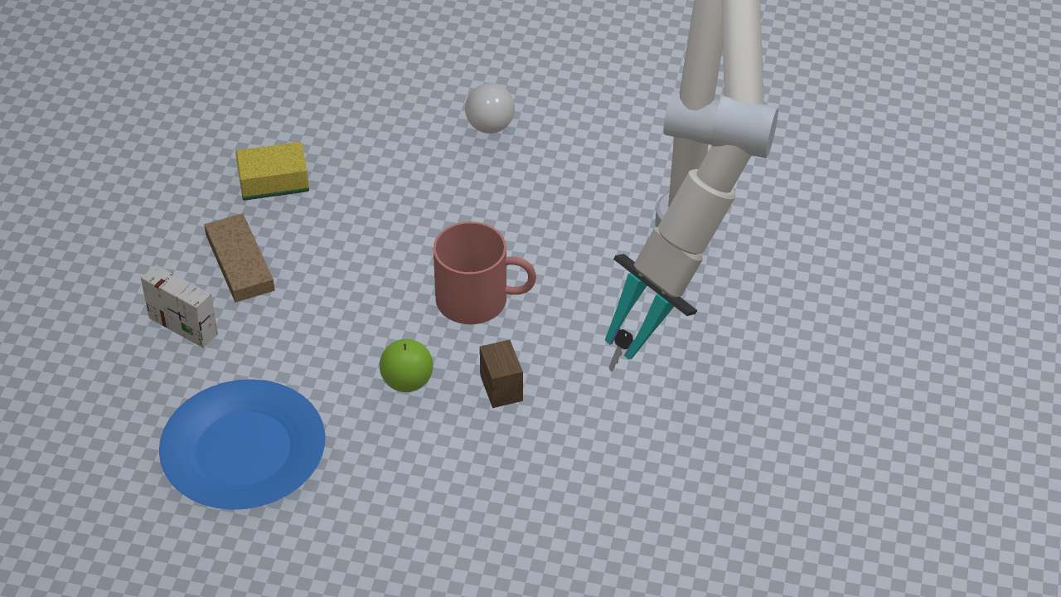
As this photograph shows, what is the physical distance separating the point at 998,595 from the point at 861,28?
0.96 metres

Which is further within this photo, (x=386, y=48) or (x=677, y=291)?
(x=386, y=48)

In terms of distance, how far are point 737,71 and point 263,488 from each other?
2.294 ft

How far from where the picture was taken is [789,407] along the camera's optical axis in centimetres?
222.9

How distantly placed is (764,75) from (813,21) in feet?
0.46

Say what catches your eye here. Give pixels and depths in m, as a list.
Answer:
- box (179, 306): 2.253 m
- block (501, 373): 2.192 m

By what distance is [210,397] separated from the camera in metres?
2.22

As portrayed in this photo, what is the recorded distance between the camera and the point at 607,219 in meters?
2.44

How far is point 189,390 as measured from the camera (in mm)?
2241

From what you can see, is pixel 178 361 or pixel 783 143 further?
pixel 783 143

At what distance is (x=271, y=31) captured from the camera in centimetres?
268.8

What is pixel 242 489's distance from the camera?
2.13m

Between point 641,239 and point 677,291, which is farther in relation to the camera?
point 641,239

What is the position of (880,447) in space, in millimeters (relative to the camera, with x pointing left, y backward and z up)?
(-404, -2190, -171)

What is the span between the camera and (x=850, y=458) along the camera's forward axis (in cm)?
217.8

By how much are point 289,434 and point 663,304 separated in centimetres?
46.2

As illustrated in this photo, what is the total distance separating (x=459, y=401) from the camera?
2232 mm

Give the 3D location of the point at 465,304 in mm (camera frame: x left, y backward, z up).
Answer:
(78, -2288, -7)
